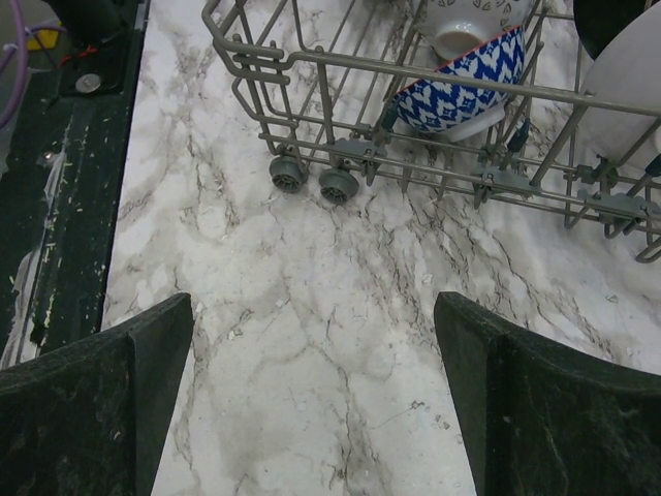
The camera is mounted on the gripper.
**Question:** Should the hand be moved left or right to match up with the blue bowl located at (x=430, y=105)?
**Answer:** Right

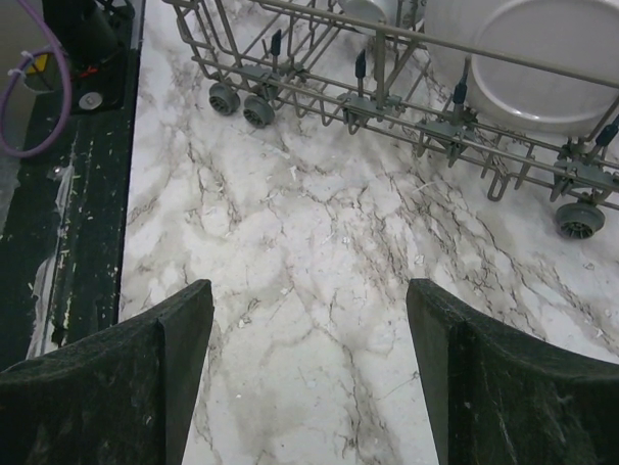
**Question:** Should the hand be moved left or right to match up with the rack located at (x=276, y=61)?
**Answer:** Left

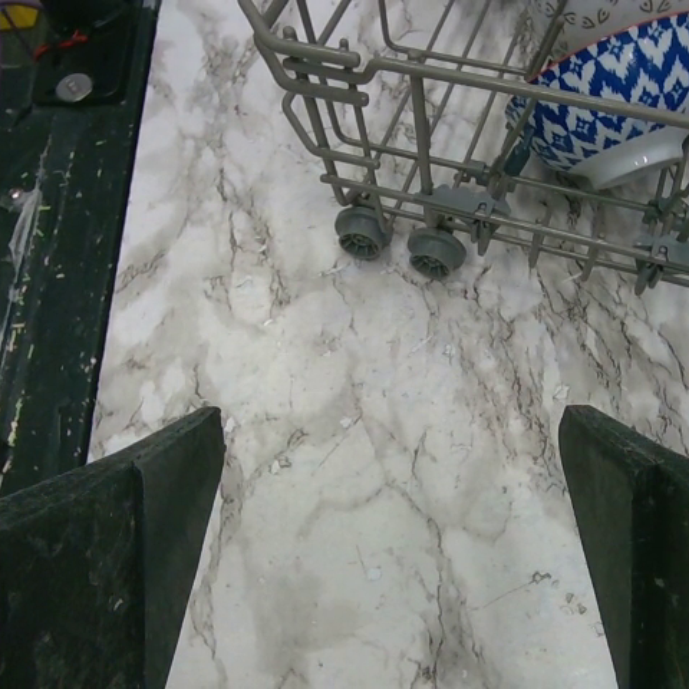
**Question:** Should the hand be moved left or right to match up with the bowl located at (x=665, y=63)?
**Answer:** Right

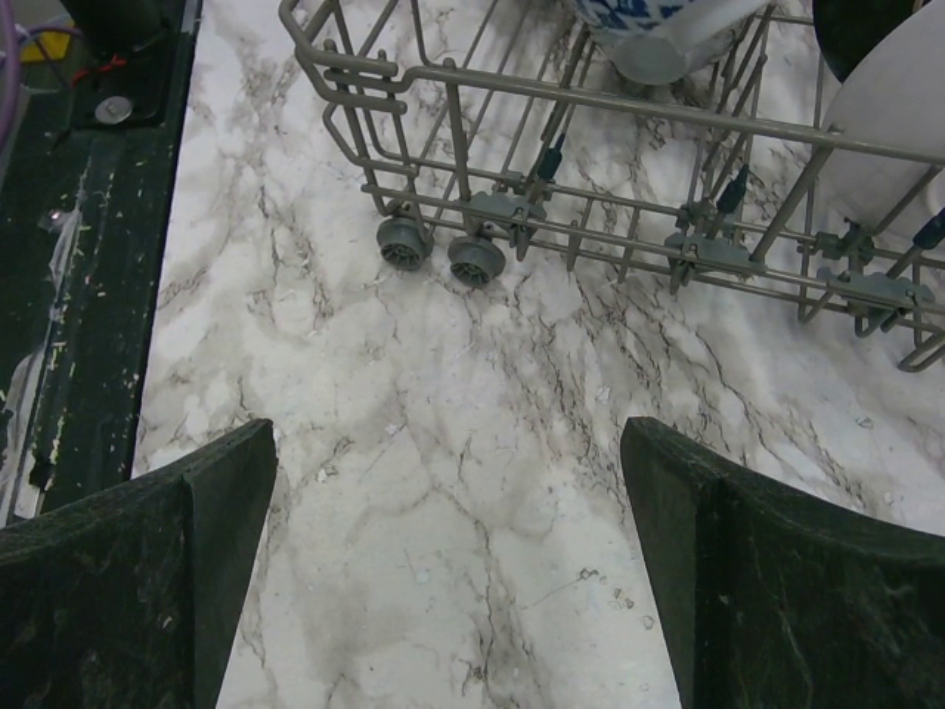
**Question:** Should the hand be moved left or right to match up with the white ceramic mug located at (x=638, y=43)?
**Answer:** Right

